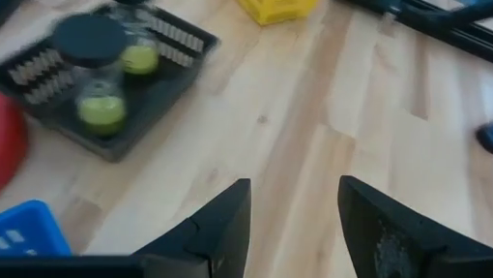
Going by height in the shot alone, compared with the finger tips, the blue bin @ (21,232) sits lower.
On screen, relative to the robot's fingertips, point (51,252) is lower.
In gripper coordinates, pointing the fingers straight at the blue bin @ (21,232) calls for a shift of 15.7 centimeters left and 6.1 centimeters down.
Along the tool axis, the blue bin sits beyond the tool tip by 5.5 centimeters.
